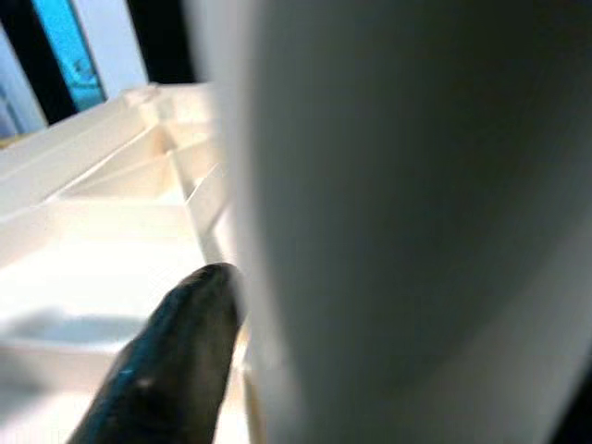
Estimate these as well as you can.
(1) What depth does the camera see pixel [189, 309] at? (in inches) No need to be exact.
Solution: 3 inches.
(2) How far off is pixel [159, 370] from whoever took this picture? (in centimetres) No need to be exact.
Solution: 6 centimetres.
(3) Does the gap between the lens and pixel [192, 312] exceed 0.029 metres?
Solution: Yes.
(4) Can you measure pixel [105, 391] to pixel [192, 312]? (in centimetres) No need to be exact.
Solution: 2 centimetres.
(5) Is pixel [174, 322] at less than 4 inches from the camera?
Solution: Yes.
